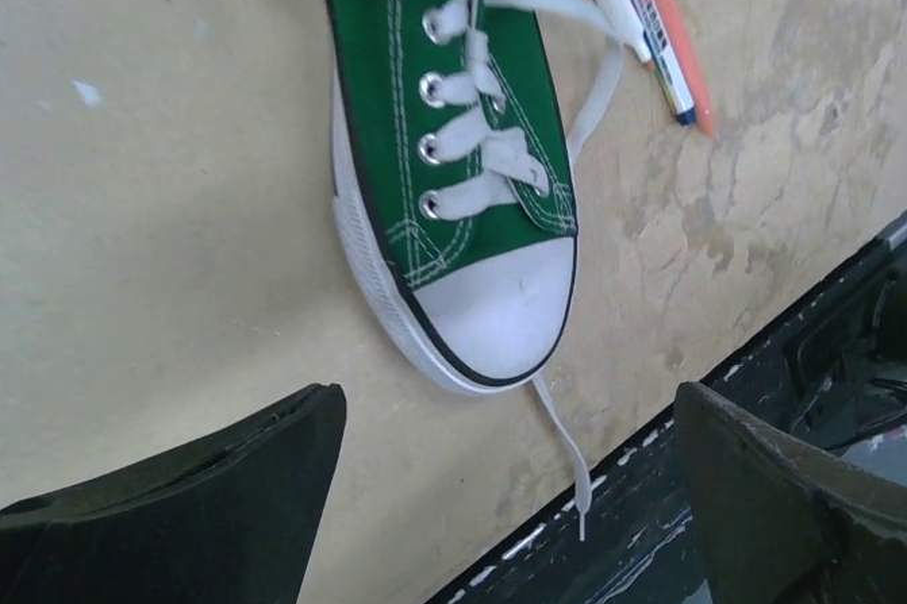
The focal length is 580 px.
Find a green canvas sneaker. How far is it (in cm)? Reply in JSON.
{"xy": [454, 202], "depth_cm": 18.1}
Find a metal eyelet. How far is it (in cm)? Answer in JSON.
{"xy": [430, 80], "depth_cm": 16.7}
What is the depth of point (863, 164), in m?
0.385
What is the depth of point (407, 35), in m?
0.164
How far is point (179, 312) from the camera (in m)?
0.188
